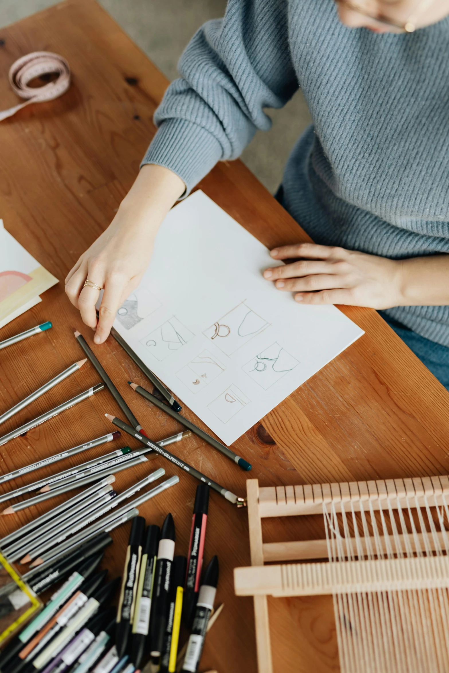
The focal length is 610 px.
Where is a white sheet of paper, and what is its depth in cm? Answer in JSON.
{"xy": [225, 320], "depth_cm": 74.3}
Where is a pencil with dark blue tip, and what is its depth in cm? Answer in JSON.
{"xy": [192, 427], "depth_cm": 67.9}
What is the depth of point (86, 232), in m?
0.817
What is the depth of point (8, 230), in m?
0.820
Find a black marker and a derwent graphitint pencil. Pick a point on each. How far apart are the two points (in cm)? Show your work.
Black marker: pixel (162, 587), depth ~ 58.7 cm
Derwent graphitint pencil: pixel (111, 518), depth ~ 63.1 cm
Difference in the image plane ~ 7.8 cm
Depth difference = 63.1 - 58.7 = 4.4 cm
Total distance = sqrt(difference in the image plane**2 + depth difference**2) = sqrt(7.8**2 + 4.4**2) = 9.0 cm
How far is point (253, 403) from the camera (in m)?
0.696
